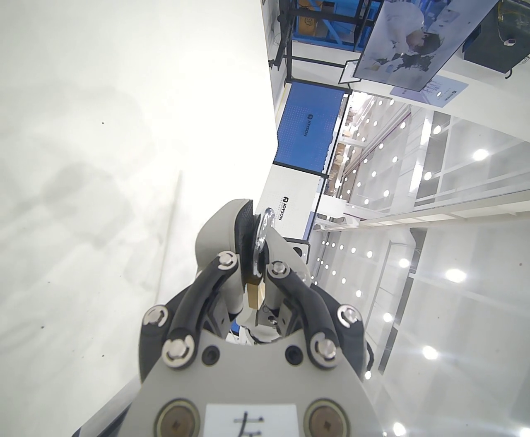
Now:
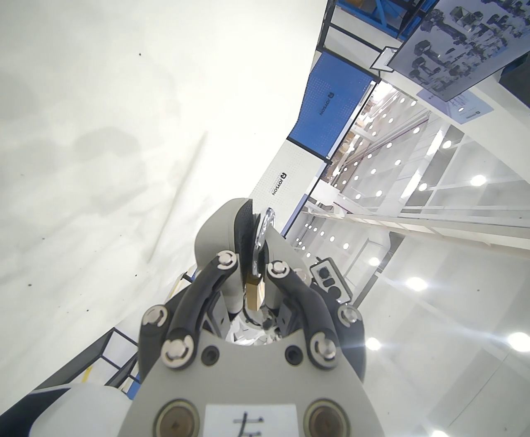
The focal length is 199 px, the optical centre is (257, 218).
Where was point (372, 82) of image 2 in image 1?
[345, 95]
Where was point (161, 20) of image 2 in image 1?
[112, 98]
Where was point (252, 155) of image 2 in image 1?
[238, 185]
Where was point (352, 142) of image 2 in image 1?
[344, 152]
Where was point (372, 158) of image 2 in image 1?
[368, 162]
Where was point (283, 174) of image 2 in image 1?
[285, 198]
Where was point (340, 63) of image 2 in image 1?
[311, 88]
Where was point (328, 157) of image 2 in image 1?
[323, 172]
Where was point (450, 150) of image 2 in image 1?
[442, 133]
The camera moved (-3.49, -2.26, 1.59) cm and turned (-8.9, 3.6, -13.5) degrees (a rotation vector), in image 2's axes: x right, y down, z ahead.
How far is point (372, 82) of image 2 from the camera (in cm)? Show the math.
Match in image 1: (345, 95)
Lens distortion: too large to triangulate
Depth by eye: about 290.2 cm
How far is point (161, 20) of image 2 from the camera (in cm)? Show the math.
Match in image 1: (112, 98)
Lens distortion: too large to triangulate
Depth by eye: about 9.3 cm
